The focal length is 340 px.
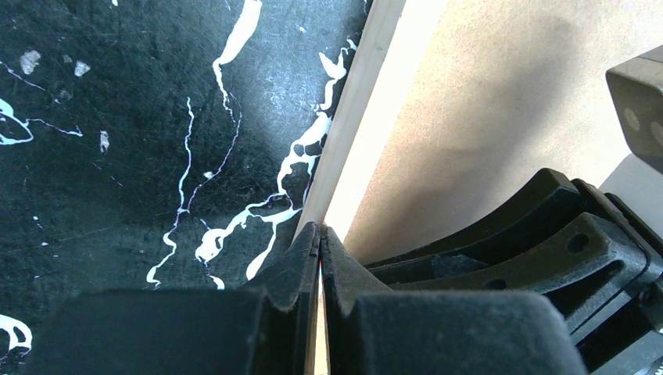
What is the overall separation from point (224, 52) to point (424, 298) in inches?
4.16

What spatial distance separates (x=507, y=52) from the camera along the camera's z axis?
14.6 cm

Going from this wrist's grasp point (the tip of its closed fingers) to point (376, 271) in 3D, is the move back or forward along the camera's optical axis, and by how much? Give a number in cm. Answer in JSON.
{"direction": "forward", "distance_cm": 2.6}

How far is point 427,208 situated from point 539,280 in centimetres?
7.5

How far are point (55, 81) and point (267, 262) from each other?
0.12 meters

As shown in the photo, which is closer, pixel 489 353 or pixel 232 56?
pixel 489 353

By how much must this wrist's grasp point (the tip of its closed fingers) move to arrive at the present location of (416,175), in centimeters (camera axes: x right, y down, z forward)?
(4.8, -2.6, 2.1)

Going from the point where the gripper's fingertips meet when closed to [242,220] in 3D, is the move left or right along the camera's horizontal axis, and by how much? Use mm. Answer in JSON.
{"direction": "left", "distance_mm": 35}

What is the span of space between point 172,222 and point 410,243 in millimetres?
131

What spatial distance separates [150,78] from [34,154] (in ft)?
0.15

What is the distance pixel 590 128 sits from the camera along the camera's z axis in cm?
19.4

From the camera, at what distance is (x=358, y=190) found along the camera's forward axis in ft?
0.47

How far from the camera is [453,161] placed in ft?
0.57

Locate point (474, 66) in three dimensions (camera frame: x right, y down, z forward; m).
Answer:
(0.064, -0.054, 0.144)

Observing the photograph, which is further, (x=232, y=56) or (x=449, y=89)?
(x=449, y=89)

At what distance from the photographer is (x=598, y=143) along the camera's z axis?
20.4cm

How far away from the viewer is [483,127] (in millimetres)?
166

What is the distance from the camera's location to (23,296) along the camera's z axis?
0.441 feet

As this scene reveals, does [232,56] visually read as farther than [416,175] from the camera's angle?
No

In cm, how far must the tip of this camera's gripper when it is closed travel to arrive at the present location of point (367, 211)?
3.5

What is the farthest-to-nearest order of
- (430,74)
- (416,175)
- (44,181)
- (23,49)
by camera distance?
(416,175), (430,74), (44,181), (23,49)

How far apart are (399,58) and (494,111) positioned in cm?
7.1

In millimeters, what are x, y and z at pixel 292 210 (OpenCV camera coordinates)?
(-16, 9, 162)

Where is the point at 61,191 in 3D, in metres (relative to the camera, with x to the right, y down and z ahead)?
(-0.092, 0.000, 0.117)

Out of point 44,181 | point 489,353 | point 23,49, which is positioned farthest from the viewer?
point 44,181

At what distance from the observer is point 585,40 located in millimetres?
156

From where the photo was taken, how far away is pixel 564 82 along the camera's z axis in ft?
0.55
